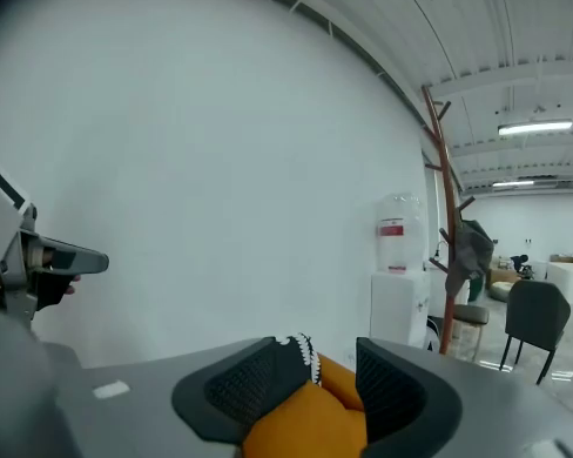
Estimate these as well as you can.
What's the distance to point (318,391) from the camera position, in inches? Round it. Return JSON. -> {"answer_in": 18}
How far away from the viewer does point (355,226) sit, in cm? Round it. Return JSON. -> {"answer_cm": 94}
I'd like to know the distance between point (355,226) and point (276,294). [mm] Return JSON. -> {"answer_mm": 577}
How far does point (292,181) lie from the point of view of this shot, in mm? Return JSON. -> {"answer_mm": 755}
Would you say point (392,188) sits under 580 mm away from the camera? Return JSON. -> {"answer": false}
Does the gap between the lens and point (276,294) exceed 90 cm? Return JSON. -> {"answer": false}
